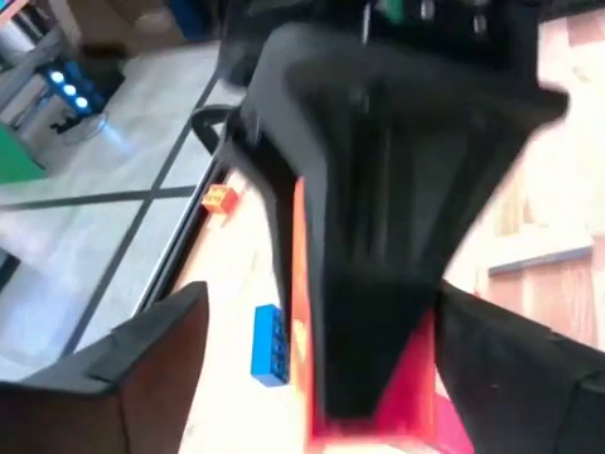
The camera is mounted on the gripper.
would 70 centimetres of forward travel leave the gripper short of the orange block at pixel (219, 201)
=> No
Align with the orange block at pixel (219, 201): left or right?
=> Hmm, left.
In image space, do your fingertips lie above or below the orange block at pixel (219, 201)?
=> In the photo, the fingertips are below the orange block at pixel (219, 201).
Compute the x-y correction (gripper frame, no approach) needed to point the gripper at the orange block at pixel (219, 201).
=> The gripper should go 8.3 centimetres left and 8.6 centimetres down.
